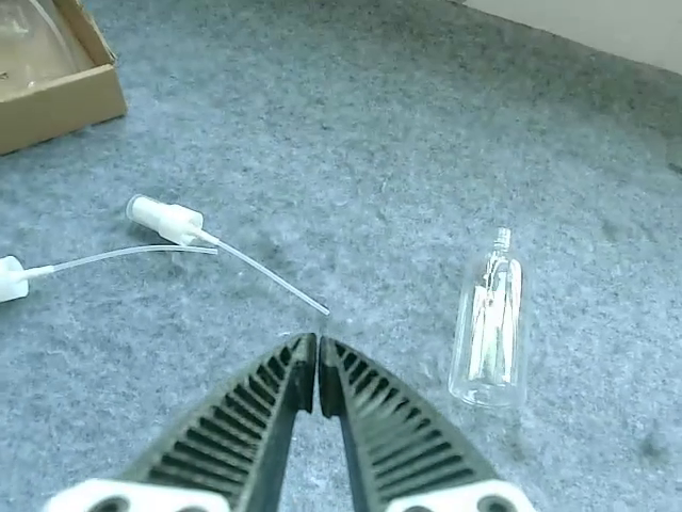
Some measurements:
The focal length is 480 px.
Input: For my depth test, please say which of the surface at (77, 378) and the bare bottle @ (489, 334) is the farther object.
[1] the bare bottle @ (489, 334)
[2] the surface at (77, 378)
Output: 1
Input: Which is the closer of the two, the surface at (140, 469) or the surface at (38, 266)?
[1] the surface at (140, 469)
[2] the surface at (38, 266)
Output: 1
Input: Between the surface at (278, 45) and the surface at (547, 390), which is further from where the shot was taken?
[1] the surface at (547, 390)
[2] the surface at (278, 45)
Output: 2
Input: How far into the scene is the surface at (634, 149), counting from the camera?
[1] 158.3 centimeters
[2] 20.9 centimeters
[3] 41.1 centimeters
[4] 80.6 centimeters
Output: 3
Input: Depth estimate for the surface at (521, 449), please.
[1] 6.7 centimeters
[2] 55.1 centimeters
[3] 27.3 centimeters
[4] 13.6 centimeters
Output: 3
